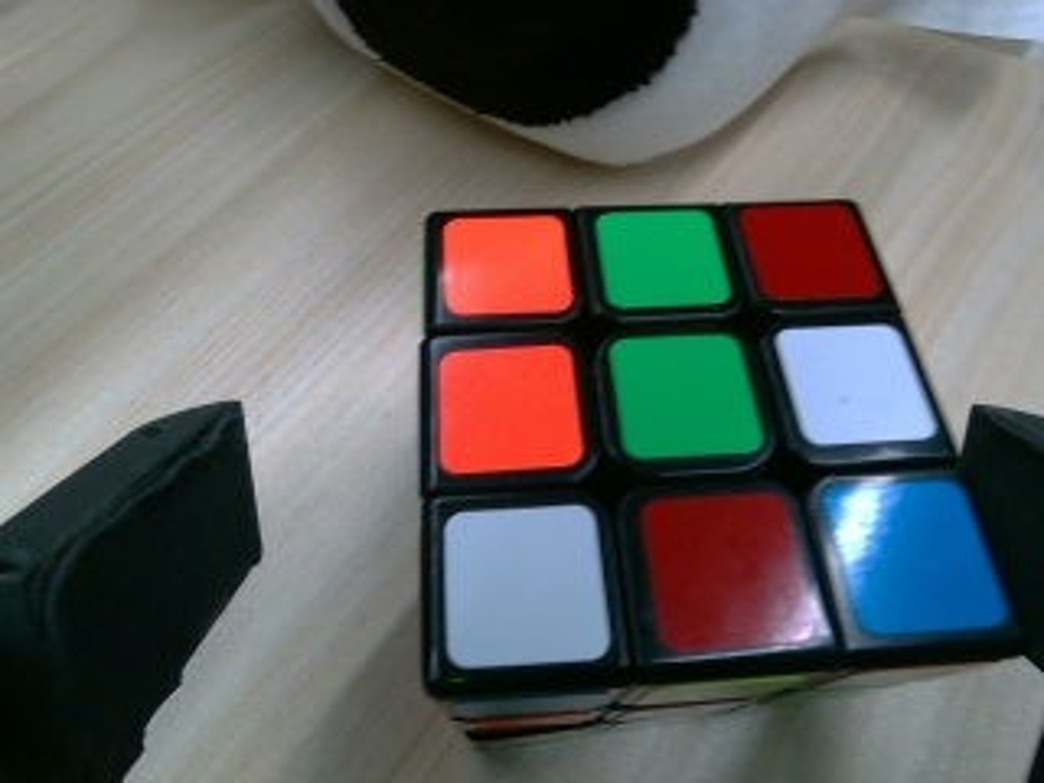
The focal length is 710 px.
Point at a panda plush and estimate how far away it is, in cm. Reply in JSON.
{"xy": [614, 76], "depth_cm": 13.2}
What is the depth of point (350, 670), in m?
0.115
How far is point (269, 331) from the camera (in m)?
0.147
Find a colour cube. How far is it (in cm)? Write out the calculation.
Position in the image: (706, 546)
Edge pixels: (423, 478), (954, 455)
Apparent size = sqrt((954 - 423)^2 + (478 - 455)^2) = 531 px
Real size: about 5.1 cm
Distance = focal length * real size / apparent size = 710 * 5.1 / 531 = 6.8 cm
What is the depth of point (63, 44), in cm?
19.0
